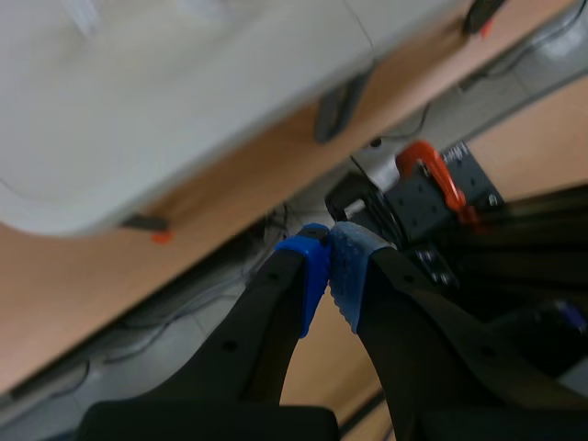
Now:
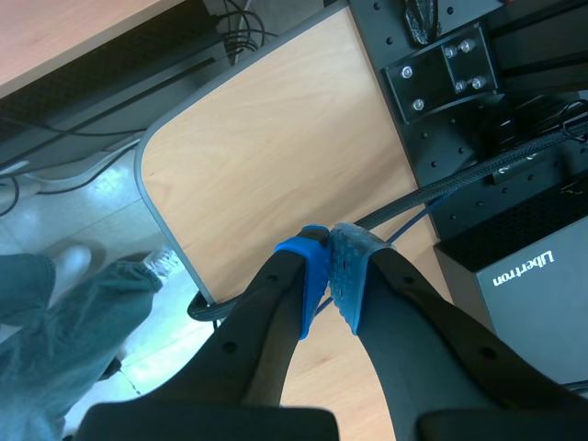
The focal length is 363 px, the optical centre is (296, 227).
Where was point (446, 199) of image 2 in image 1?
hidden
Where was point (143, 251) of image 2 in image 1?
hidden
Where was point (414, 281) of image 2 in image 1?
on the gripper
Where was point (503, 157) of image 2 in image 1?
hidden
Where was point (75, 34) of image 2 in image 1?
[159, 278]
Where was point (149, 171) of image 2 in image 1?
hidden
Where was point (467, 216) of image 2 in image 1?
hidden
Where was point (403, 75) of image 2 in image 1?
hidden
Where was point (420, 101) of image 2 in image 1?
hidden
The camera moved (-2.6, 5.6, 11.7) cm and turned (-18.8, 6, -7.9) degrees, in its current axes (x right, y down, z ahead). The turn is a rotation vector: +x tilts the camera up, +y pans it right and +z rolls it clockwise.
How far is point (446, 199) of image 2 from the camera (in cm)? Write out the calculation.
Same point in image 1: hidden, so can't triangulate
Estimated depth ≈ 35.6 cm
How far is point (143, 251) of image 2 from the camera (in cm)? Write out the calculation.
Same point in image 1: hidden, so can't triangulate
Estimated depth ≈ 109.6 cm
